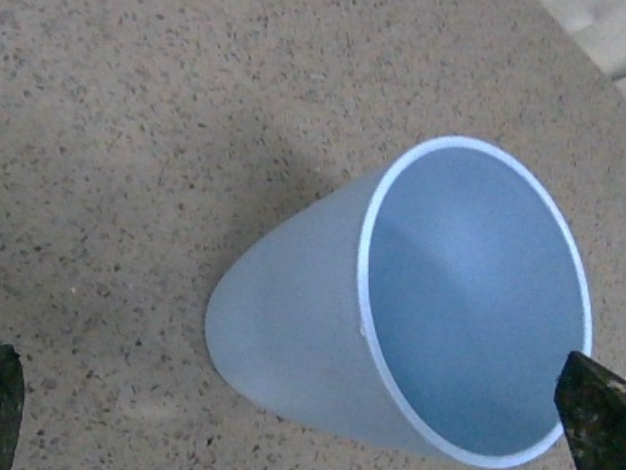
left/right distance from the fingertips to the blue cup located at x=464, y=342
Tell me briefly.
From here, 6.1 cm right.
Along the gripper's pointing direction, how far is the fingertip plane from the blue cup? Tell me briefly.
7.4 cm in the pointing direction.
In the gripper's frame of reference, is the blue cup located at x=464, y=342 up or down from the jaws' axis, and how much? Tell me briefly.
The gripper should go 5.1 cm down.
